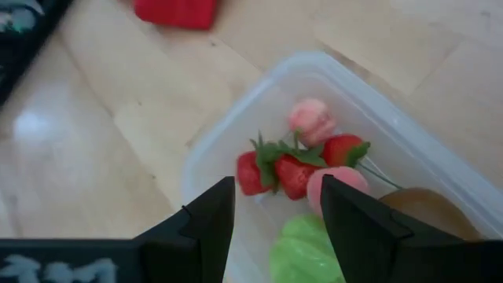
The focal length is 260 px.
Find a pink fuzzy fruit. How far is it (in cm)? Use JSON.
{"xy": [311, 119], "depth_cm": 16.1}
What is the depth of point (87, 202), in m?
0.273
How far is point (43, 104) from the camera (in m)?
0.343
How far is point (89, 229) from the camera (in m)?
0.264
